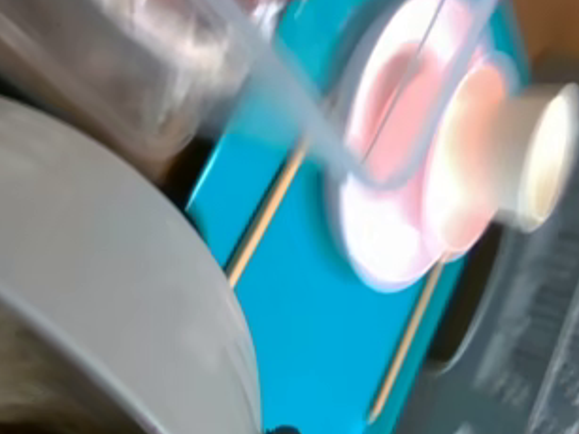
1. Give me the direct distance from point x=204, y=225 to point x=381, y=65.
1) 85mm
2) 261mm
3) 457mm
4) 149mm
4
2. What's the depth of point x=381, y=65 in this frame?
1) 356mm
2) 1288mm
3) 677mm
1
3. When you look at this picture and think about how far things are from the camera, which would you say is nearer, point x=204, y=225 or point x=102, y=363?
1) point x=102, y=363
2) point x=204, y=225
1
4. What distance is point x=148, y=131 from the camera at?
1) 486mm
2) 240mm
3) 341mm
4) 693mm
2
5. Say which is more distant from the camera: point x=515, y=42 or point x=74, y=319.
1) point x=74, y=319
2) point x=515, y=42
2
6. Using depth, how far is point x=148, y=131 from point x=102, y=363?
1) 186mm
2) 131mm
1
7. How far does point x=513, y=378 lie from the point of view of this shot?
1) 481mm
2) 764mm
1
